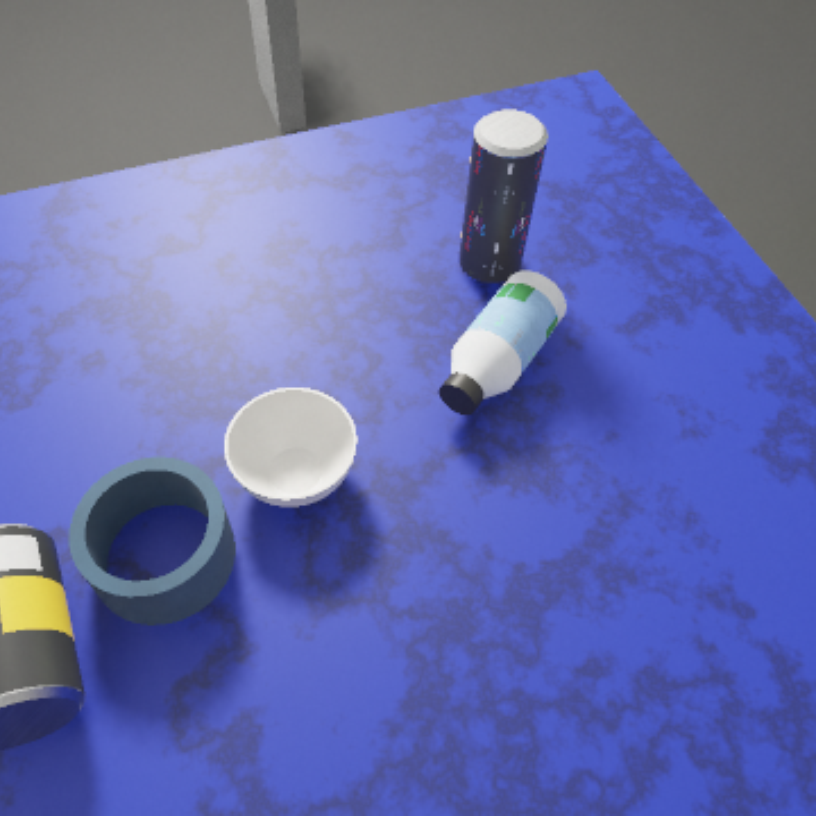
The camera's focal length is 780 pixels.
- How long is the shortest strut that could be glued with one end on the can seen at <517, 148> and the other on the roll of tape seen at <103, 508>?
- Approx. 287mm
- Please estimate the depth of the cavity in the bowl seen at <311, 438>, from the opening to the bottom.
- Approx. 39mm
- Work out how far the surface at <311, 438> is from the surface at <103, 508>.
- Approx. 150mm
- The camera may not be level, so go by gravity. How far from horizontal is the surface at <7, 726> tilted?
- Approx. 90°
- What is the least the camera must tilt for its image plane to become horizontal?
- Approx. 35°
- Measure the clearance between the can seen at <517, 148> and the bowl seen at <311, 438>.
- Approx. 187mm
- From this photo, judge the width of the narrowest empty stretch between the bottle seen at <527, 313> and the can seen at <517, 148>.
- Approx. 23mm
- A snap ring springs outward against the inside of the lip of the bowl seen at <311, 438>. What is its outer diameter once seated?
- Approx. 84mm
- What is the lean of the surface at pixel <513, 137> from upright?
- Approx. 89°
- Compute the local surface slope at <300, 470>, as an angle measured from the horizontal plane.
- Approx. 0°
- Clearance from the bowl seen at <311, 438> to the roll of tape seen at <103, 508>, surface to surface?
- Approx. 14mm
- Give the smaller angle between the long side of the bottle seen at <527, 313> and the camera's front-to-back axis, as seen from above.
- Approx. 30°
